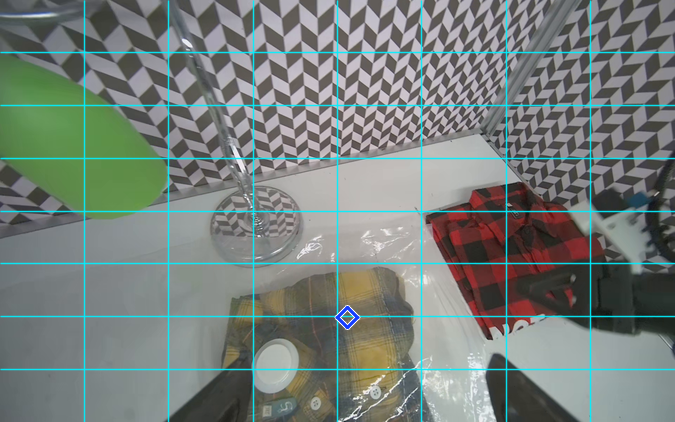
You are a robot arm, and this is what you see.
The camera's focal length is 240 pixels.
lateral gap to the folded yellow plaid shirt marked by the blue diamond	0.3cm left
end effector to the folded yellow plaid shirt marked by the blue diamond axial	15.1cm
